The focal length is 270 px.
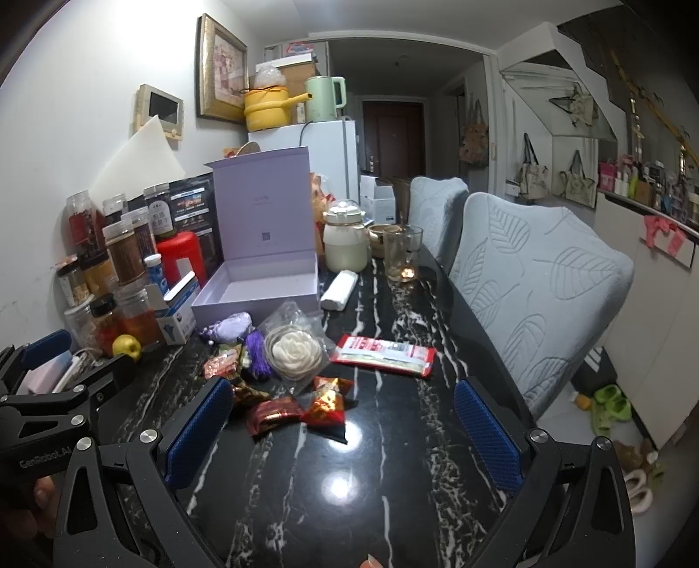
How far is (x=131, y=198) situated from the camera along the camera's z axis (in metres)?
0.47

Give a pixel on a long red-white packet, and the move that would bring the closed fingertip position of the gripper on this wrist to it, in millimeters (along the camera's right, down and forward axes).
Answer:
(385,354), offset (54, 40, 226)

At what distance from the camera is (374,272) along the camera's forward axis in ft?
2.04

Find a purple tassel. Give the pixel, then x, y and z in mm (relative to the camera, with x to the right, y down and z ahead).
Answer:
[258,354], at (-114, 75, 340)

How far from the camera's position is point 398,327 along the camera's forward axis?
428mm

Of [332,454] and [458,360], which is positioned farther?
[458,360]

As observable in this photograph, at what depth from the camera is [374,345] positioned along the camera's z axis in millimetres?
376

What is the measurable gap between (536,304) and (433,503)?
1.078 ft

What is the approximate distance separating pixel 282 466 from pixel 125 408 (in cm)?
25.4

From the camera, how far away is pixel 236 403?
0.904ft

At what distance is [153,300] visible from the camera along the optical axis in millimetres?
359

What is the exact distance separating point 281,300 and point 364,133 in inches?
154.92

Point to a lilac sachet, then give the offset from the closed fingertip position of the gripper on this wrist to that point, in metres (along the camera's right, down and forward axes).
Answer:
(234, 329), offset (-0.165, 0.010, 0.248)

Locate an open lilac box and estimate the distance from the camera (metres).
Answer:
(258, 284), 0.590 metres

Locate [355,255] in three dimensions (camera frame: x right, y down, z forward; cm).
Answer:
(2.5, -9.3, 58.5)

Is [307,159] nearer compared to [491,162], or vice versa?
[307,159]

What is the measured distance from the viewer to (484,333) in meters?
0.40

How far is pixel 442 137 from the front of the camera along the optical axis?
298.1 cm

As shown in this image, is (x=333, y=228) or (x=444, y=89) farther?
(x=444, y=89)

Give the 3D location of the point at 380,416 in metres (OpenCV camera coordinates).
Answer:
(0.040, 0.132, 0.277)

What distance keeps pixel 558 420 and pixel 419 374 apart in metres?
1.06
